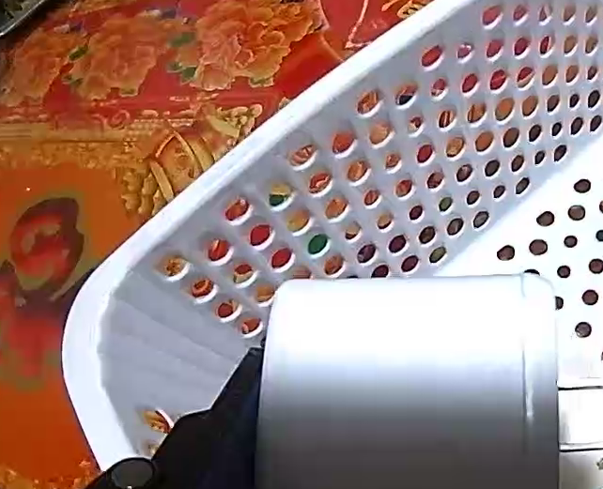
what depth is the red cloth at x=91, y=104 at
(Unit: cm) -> 38.3 cm
